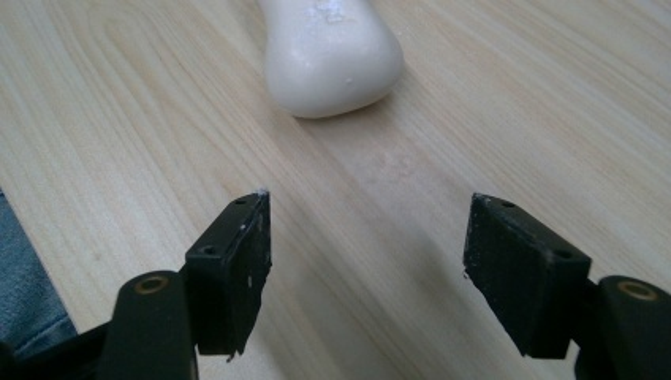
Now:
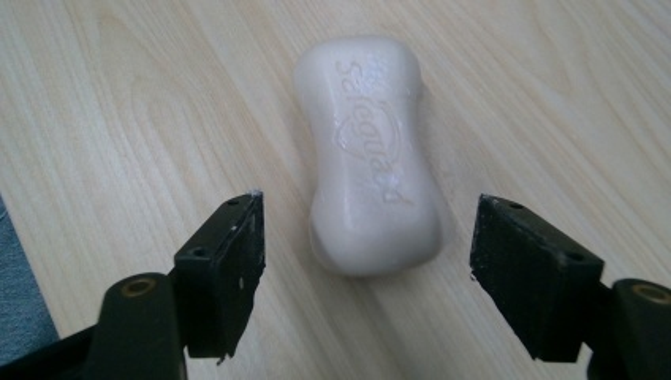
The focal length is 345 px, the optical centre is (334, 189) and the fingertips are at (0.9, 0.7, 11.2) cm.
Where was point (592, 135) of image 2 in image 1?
out of view
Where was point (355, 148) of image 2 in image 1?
out of view
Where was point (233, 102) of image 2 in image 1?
[186, 10]
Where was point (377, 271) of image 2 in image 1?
[329, 101]
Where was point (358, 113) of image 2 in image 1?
out of view
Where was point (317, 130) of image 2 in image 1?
out of view
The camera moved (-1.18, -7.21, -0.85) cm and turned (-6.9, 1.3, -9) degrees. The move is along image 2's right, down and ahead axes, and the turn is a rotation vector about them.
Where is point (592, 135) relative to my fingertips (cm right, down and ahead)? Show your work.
Same point in image 1: out of view, so can't triangulate
Estimated depth ≈ 15.3 cm
Right of the camera ≈ 11.6 cm
Down from the camera ≈ -2.4 cm
Offset = (right, down, depth) − fingertips = (11.6, -2.4, 15.3) − (0.9, 0.7, 11.2) = (10.7, -3.1, 4.1) cm
If I closed now, would that point be between the fingertips? no
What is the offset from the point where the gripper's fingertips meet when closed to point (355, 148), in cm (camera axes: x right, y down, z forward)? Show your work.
Same point in image 1: out of view, so can't triangulate
Estimated depth ≈ 11.9 cm
Right of the camera = (x − centre x) × depth ÷ focal length = (355 − 334) × 11.9 ÷ 345 = 0.7 cm
Down from the camera = (y − centre y) × depth ÷ focal length = (148 − 189) × 11.9 ÷ 345 = -1.4 cm
Offset = (right, down, depth) − fingertips = (0.7, -1.4, 11.9) − (0.9, 0.7, 11.2) = (-0.2, -2.1, 0.7) cm
If I closed now, would that point be between the fingertips? maybe
